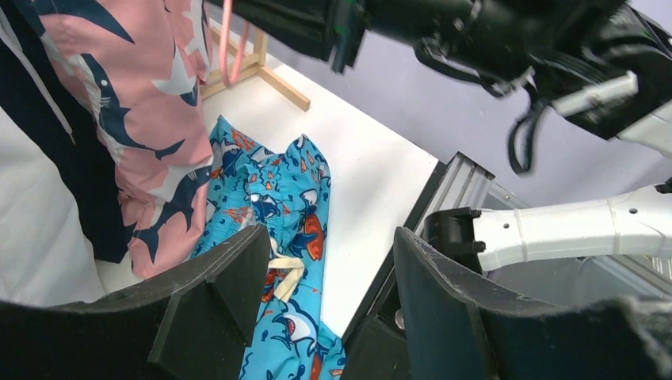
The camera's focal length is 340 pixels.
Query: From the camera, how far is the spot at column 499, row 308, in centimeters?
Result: 6.2 centimeters
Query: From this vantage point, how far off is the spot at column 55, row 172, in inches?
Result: 9.2 inches
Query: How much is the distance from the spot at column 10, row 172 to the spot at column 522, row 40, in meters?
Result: 0.295 meters
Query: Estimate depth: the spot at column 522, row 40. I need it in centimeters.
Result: 20.2 centimeters
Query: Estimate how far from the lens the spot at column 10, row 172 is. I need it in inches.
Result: 7.1 inches
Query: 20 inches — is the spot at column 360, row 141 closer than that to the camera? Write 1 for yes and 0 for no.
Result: 0
